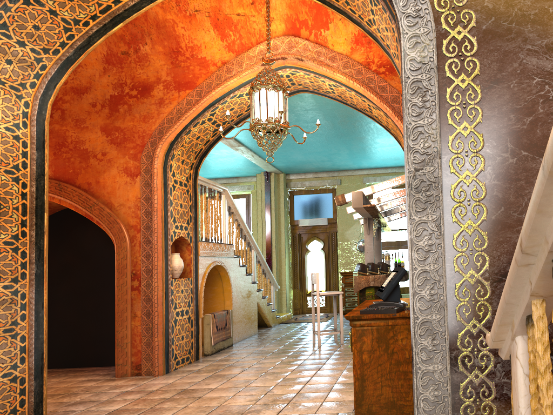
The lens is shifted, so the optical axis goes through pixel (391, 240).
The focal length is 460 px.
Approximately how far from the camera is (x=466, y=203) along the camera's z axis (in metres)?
3.20

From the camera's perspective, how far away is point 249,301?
10.1m

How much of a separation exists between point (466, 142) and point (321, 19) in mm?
4223

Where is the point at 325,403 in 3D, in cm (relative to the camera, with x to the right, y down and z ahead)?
(-60, 167, 472)

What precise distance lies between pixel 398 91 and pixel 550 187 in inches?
221

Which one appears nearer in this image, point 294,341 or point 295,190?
point 294,341

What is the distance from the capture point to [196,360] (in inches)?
296

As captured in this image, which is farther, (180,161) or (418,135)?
(180,161)

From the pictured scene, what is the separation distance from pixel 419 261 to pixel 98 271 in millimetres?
6596

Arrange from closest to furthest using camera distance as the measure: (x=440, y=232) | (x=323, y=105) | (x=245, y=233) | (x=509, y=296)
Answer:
(x=509, y=296), (x=440, y=232), (x=323, y=105), (x=245, y=233)

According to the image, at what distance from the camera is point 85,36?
4467 mm

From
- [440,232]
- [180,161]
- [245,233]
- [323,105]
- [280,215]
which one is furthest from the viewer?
[280,215]

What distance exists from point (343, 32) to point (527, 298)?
19.0 feet

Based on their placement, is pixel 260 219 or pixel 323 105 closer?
pixel 323 105

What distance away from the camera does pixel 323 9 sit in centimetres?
630

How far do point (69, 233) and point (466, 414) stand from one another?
740cm

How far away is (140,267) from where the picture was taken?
662 cm

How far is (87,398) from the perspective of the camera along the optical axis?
5.43m

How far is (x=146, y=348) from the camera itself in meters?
6.53

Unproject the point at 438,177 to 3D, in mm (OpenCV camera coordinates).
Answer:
(338, -427, 3121)

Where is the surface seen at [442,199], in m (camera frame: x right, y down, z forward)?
(0.37, -0.28, 3.12)

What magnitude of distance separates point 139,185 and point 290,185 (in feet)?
25.7

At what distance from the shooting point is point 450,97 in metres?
3.24
